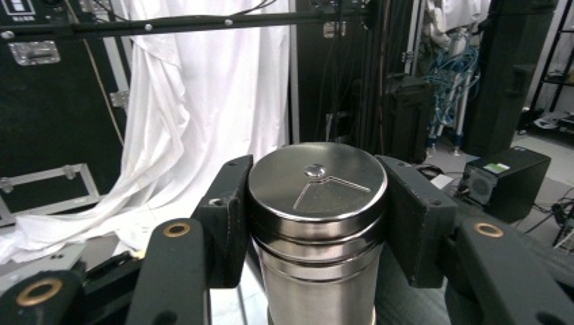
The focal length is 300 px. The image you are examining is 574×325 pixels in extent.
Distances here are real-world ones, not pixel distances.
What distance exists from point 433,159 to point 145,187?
2.007m

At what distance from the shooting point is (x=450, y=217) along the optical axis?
0.224 ft

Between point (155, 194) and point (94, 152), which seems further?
point (155, 194)

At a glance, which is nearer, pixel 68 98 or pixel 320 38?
pixel 68 98

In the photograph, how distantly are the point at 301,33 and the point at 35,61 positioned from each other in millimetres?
1357

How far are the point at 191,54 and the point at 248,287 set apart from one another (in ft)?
4.679

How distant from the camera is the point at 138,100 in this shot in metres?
1.501

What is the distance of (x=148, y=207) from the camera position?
5.564ft

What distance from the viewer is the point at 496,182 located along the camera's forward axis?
1334 millimetres

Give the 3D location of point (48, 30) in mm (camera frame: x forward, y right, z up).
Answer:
(807, -660, 362)

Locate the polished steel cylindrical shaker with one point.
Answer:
(316,224)

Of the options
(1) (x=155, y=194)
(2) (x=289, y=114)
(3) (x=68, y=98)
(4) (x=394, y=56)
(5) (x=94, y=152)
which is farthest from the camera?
(4) (x=394, y=56)

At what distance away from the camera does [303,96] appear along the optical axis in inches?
77.22

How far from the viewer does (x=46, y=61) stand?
136.0cm

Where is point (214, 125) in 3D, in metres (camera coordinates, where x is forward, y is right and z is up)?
(1.754, -0.431, 0.216)

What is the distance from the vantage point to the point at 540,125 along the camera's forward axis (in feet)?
7.997

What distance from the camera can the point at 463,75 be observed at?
1951 mm

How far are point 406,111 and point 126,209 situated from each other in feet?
5.900
